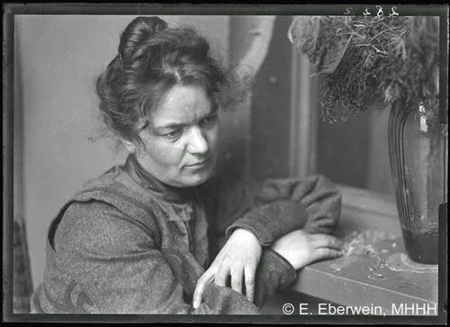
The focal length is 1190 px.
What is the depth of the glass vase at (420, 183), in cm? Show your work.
Opposite edges: (416, 105), (416, 261)
True size ~ 28.8 cm
Size in pixels = 261 - 105 = 156 px
Depth = focal length * true size / size in pixels = 1190 * 28.8 / 156 = 219.7 cm
